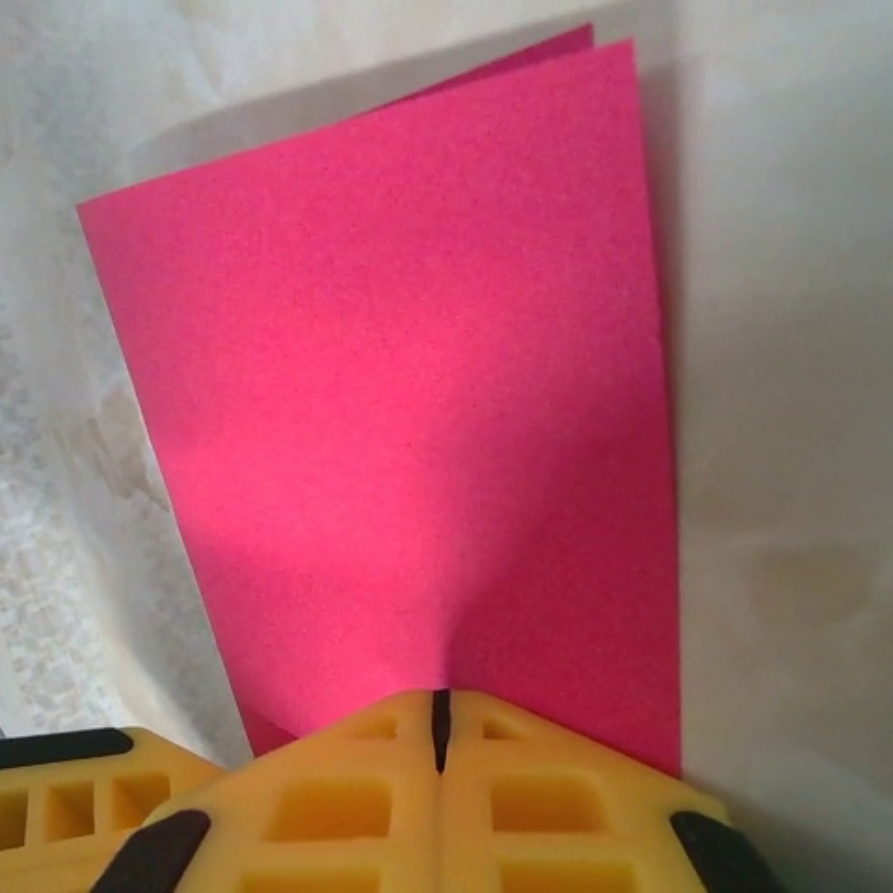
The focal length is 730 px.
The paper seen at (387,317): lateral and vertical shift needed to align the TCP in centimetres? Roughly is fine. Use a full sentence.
The gripper is lined up with the paper seen at (387,317) once it moves 1cm left and 5cm up.
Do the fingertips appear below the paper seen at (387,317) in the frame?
Yes.
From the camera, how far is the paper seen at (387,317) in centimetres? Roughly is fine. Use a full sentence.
The paper seen at (387,317) is at a depth of 8cm.
